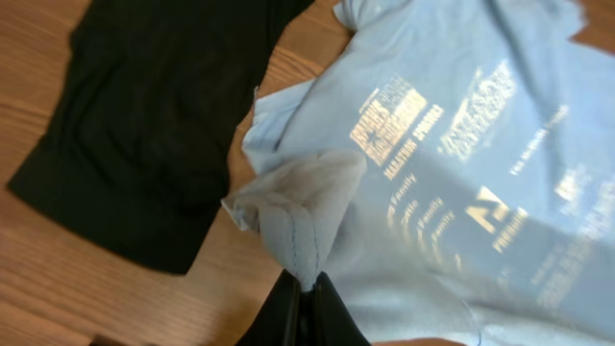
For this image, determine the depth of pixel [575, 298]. 0.371 m.
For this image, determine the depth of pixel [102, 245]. 0.321 m.
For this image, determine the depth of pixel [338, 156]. 0.338 m.
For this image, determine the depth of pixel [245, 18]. 0.308 m.
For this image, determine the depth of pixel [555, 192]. 0.369 m.
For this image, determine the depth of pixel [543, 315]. 0.367 m.
